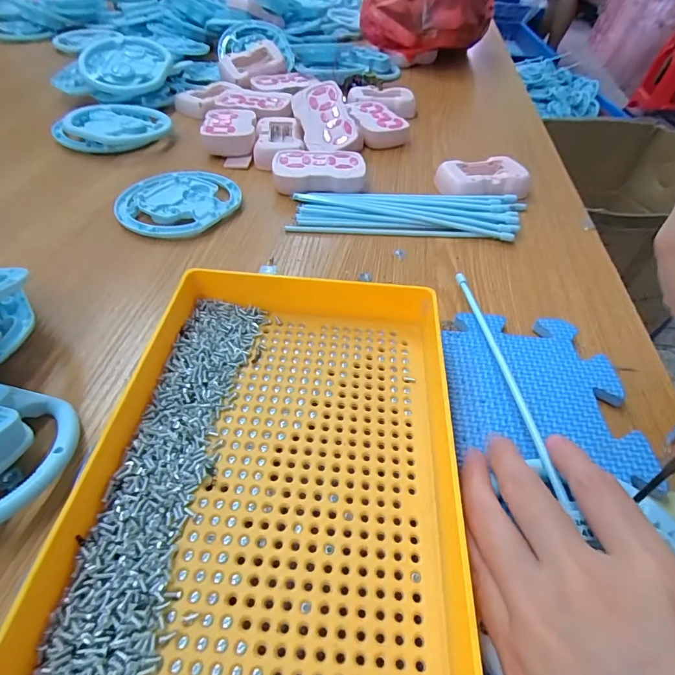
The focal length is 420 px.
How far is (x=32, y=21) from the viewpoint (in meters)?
0.70

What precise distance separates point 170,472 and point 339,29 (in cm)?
84.7

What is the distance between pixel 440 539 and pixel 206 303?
0.18 m

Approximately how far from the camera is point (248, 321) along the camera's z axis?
0.834 feet

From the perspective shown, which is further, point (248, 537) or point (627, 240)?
point (627, 240)

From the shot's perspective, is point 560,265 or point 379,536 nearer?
point 379,536

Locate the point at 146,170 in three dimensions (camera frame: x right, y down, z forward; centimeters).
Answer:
(-19.5, -17.1, 43.0)

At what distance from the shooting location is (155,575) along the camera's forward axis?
161 mm

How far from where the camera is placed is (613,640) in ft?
0.39

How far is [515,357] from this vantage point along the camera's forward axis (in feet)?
0.86

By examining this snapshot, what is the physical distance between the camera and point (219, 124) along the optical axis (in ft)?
1.48

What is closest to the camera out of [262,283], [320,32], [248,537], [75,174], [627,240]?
[248,537]

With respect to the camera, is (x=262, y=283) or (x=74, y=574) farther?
(x=262, y=283)

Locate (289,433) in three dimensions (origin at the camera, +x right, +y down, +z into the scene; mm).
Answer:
(-24, 47, 208)

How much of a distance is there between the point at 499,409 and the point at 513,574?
0.341 ft

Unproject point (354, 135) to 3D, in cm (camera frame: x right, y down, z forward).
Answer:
(1.7, -20.9, 43.3)

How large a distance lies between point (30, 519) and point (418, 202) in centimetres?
35.5

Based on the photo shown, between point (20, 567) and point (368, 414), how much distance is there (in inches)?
6.59

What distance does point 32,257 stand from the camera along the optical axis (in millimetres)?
325

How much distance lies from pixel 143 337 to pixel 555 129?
4.506 ft

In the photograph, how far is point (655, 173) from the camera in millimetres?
1267

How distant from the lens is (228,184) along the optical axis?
0.40 m

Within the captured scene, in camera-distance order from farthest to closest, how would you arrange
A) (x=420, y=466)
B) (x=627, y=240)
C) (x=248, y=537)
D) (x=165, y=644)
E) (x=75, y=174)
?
(x=627, y=240) > (x=75, y=174) > (x=420, y=466) > (x=248, y=537) > (x=165, y=644)
